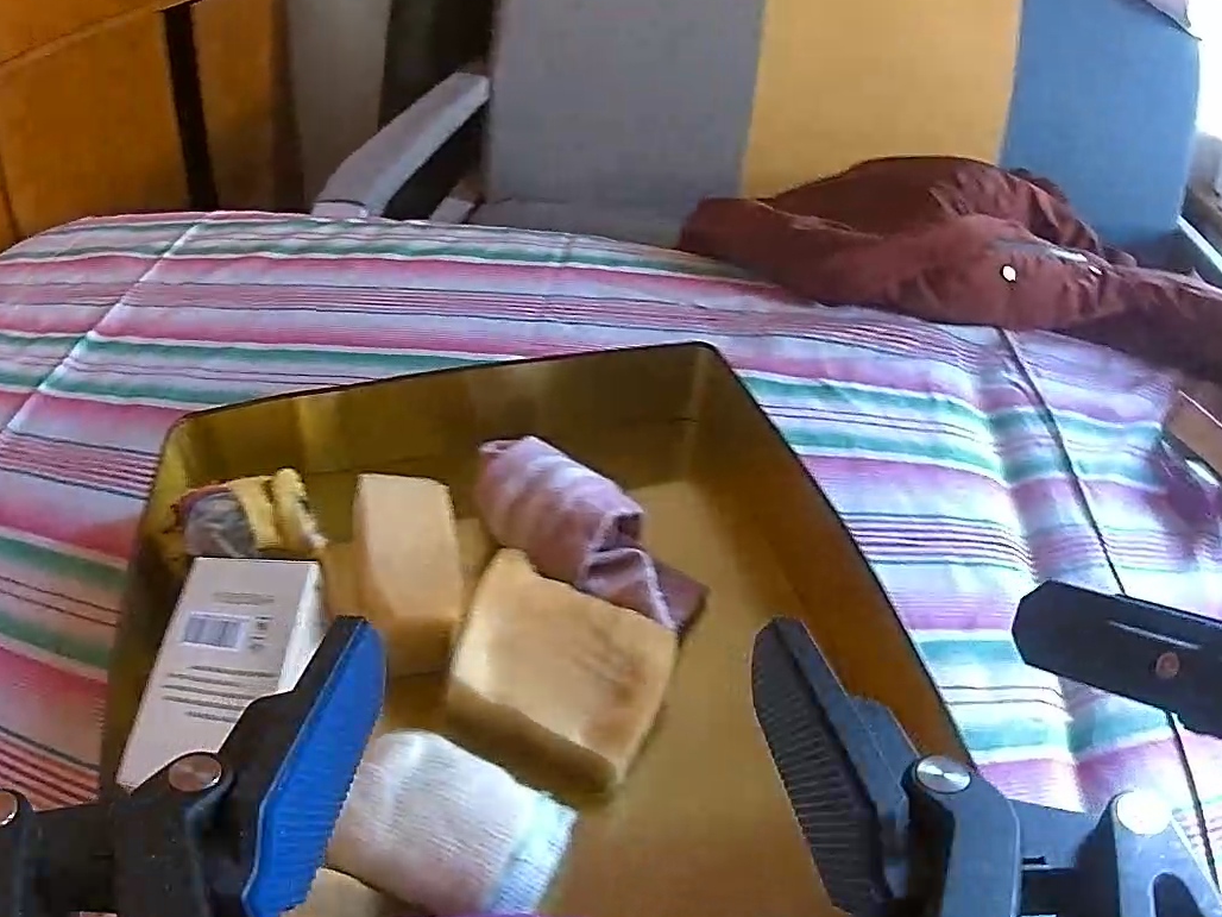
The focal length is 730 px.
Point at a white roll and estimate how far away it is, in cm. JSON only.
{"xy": [453, 828], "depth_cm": 19.0}
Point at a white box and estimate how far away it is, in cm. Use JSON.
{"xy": [227, 649], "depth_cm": 21.5}
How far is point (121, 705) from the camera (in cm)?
20.5
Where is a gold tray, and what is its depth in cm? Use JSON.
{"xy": [833, 554], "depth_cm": 27.6}
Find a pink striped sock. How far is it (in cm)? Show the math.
Position in the image: (560, 513)
Edge pixels: (478, 468), (701, 601)
Size in pixels = √((701 - 478)² + (601 - 468)²) = 260 px
Actual size ≈ 10.9 cm
Distance = focal length · actual size / size in pixels = 730 · 10.9 / 260 = 30.6 cm
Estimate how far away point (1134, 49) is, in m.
0.74
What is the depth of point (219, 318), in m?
0.47
